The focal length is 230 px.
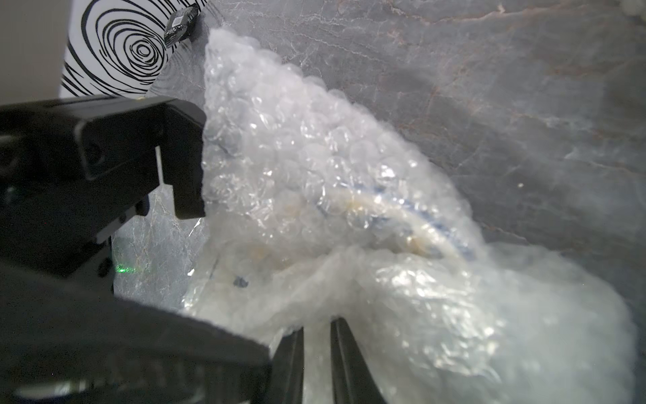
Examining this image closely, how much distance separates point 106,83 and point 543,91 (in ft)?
2.038

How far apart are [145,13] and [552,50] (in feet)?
1.834

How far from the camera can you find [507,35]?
13.3 cm

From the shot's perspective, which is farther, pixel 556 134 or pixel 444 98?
pixel 444 98

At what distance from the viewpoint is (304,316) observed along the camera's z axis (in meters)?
0.095

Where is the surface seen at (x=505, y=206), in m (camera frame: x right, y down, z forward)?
(0.095, 0.003, 0.113)

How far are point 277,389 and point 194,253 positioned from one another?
0.198 m

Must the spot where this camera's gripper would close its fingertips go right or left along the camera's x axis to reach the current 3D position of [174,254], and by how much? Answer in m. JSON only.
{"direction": "left", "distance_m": 0.153}

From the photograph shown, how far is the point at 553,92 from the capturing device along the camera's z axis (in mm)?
115

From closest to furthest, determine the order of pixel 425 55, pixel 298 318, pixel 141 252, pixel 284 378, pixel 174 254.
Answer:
pixel 284 378 → pixel 298 318 → pixel 425 55 → pixel 174 254 → pixel 141 252

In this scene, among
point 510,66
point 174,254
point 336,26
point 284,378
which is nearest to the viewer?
point 284,378

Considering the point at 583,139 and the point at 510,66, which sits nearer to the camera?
the point at 583,139

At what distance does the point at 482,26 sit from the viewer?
5.54 inches

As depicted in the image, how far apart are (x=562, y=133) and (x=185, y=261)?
0.958ft

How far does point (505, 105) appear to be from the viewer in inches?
4.88

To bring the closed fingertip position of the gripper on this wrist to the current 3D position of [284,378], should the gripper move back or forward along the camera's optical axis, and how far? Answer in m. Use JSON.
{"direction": "back", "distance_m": 0.032}

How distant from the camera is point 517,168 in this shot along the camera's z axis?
114mm

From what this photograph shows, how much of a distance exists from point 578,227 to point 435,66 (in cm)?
11.3

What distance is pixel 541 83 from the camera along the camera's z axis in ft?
0.389

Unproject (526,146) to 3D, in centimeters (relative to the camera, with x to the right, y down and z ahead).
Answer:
(10.7, -2.6, 11.5)

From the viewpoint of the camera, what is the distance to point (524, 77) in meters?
0.123

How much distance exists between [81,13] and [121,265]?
0.387 meters

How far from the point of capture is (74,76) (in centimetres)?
40.1

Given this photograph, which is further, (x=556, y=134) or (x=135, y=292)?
(x=135, y=292)

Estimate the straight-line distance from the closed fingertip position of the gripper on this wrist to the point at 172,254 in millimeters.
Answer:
214

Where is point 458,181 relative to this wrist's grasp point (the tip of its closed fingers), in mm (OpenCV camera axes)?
(78, -61, 31)

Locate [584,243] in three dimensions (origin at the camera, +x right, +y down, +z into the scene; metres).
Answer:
(0.115, 0.017, 0.096)
